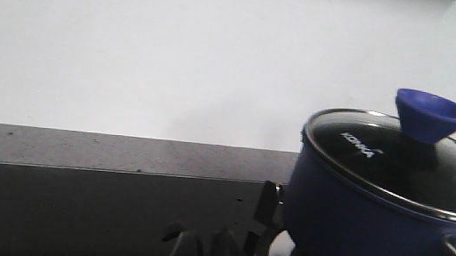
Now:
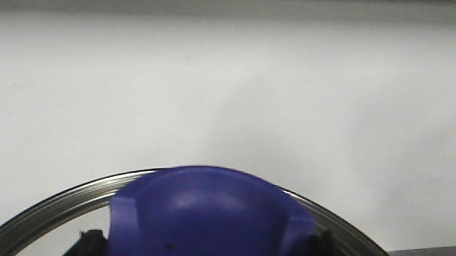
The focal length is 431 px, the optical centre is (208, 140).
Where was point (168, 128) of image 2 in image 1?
[166, 18]
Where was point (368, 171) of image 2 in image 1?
[303, 79]
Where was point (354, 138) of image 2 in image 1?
[295, 50]
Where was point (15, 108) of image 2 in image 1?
out of view
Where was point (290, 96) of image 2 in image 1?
[254, 8]
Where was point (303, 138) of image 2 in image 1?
[260, 44]
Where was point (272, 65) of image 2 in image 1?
out of view
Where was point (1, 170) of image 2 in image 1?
[44, 29]
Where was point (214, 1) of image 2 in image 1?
out of view
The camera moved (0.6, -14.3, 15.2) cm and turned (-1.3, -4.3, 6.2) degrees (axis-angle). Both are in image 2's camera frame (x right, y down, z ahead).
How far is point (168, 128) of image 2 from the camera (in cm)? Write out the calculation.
Match in image 1: (166, 18)
Lens distortion: small
Without the rotation = (166, 18) rotated by (1.3, 4.3, -6.2) degrees = (185, 12)
Disparity in y = 12 - 128 = -116 px
Pixels from centre = 12 - 140 = -128 px
Depth = (focal length * move down - pixels from centre * move ahead) / disparity = (431 * (-14.3) - (-128) * 15.2) / (-116) = (-6163.3 - (-1945.6)) / (-116) = -4217.7 / (-116) = 36.4 cm
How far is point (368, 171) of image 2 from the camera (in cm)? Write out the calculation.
Match in image 1: (303, 79)
Lens distortion: small
Without the rotation = (303, 79) rotated by (1.3, 4.3, -6.2) degrees = (330, 56)
Disparity in y = 56 - 171 = -115 px
Pixels from centre = 56 - 140 = -84 px
Depth = (focal length * move down - pixels from centre * move ahead) / disparity = (431 * (-14.3) - (-84) * 15.2) / (-115) = (-6163.3 - (-1276.8)) / (-115) = -4886.5 / (-115) = 42.5 cm
